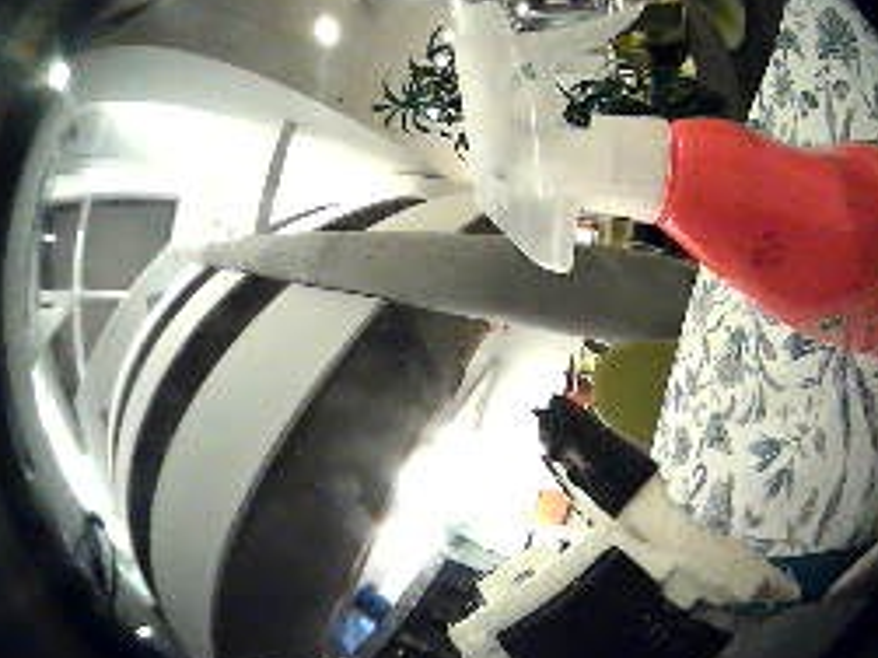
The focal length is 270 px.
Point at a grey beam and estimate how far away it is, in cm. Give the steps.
Position in the image: (414, 264)
Edges: (441, 311), (448, 234)
Apparent span = √((448 - 441)² + (311 - 234)²) = 77 px
Real span ≈ 53.5 cm
Distance = focal length × real span / apparent span = 270 × 53.5 / 77 = 187.6 cm
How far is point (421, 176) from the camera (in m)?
5.208
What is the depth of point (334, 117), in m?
2.699
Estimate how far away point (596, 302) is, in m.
1.411
